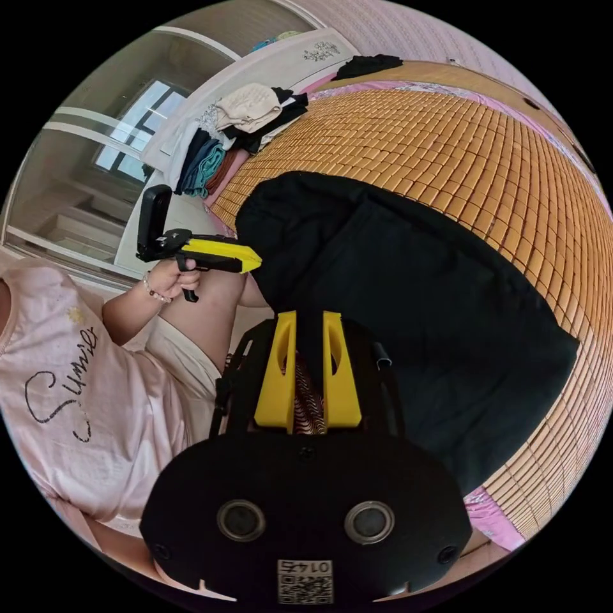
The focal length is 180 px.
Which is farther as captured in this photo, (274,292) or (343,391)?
(274,292)

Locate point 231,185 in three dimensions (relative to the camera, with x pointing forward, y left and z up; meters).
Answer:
(0.618, 0.328, 0.546)

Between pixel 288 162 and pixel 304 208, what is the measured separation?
0.948 feet

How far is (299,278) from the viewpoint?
270 mm

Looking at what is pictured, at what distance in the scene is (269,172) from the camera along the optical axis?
1.502ft

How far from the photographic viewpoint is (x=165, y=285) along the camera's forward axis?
216 mm

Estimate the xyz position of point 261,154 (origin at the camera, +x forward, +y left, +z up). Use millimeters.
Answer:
(562, 194, 661)

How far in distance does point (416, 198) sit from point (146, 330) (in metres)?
0.591

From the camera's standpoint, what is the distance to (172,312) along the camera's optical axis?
0.351m

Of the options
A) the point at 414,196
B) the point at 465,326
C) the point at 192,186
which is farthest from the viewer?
the point at 192,186

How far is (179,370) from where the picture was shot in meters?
0.287

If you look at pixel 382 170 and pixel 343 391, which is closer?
pixel 343 391

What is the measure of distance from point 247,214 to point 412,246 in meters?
0.335

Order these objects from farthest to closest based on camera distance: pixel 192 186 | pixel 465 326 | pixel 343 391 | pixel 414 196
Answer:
1. pixel 192 186
2. pixel 414 196
3. pixel 465 326
4. pixel 343 391

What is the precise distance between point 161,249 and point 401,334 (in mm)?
311

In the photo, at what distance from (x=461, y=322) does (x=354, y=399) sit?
17.4 centimetres

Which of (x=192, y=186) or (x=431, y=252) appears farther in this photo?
(x=192, y=186)

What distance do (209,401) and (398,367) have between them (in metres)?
0.330

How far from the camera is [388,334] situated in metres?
0.194

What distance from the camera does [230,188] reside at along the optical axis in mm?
606

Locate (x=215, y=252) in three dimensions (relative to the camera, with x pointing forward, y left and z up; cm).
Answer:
(19.1, 11.0, 7.2)

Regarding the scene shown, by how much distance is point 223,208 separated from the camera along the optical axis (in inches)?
22.39

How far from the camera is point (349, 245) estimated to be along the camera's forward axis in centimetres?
23.1
